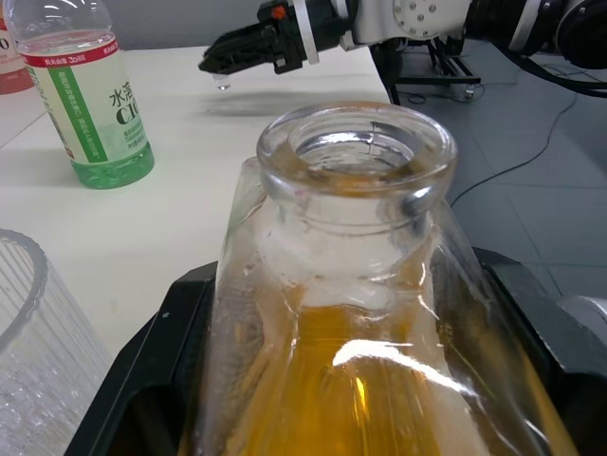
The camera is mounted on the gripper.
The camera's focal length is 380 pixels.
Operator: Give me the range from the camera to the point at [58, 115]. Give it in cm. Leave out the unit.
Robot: 26.7
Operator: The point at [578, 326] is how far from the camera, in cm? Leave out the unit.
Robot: 6.1
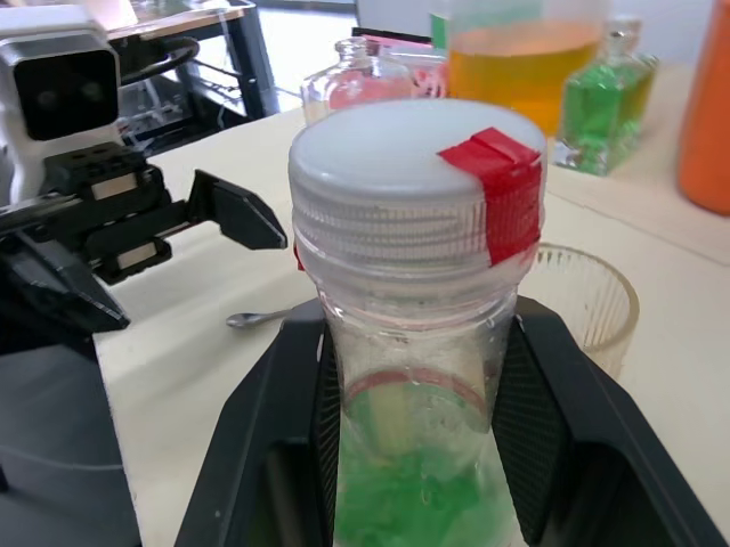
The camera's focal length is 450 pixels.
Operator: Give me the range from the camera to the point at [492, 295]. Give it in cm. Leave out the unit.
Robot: 6.5
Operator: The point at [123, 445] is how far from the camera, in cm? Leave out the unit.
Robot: 25.3
